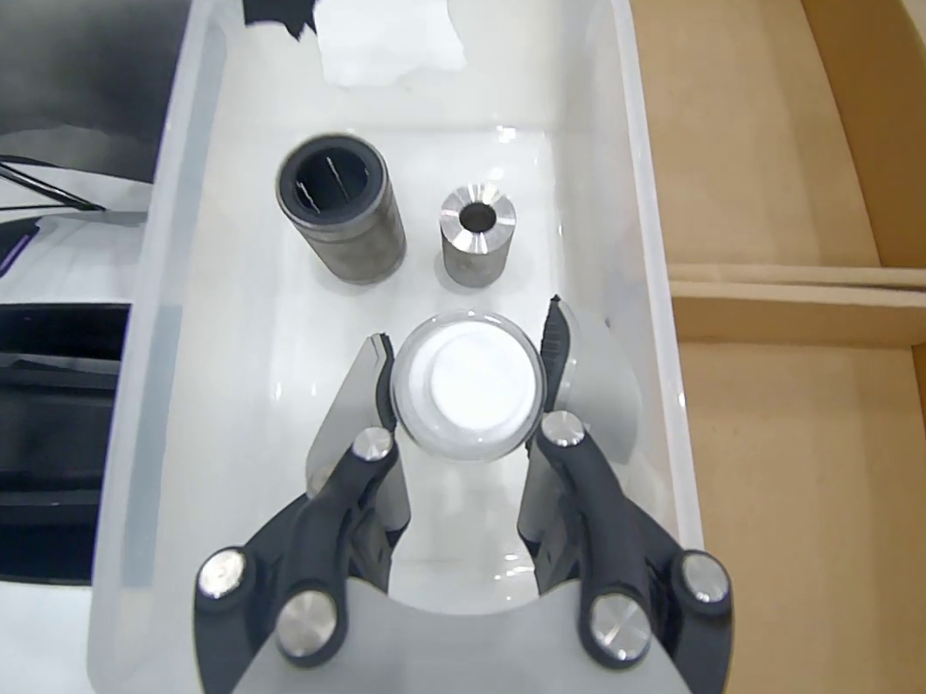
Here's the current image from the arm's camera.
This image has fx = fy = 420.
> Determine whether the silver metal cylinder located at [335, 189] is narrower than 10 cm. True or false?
True.
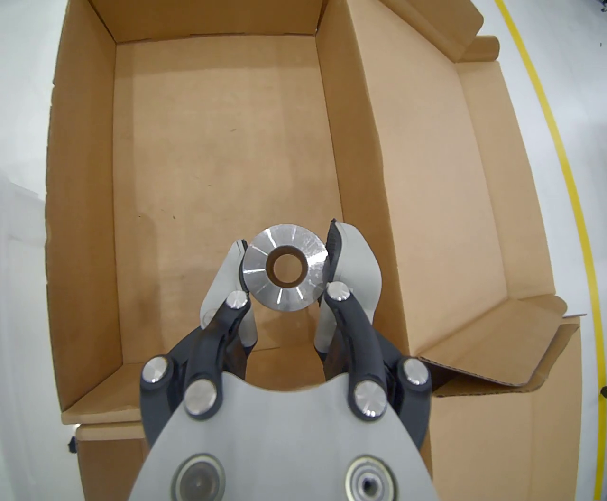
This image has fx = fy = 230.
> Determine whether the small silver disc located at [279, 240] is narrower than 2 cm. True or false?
False.
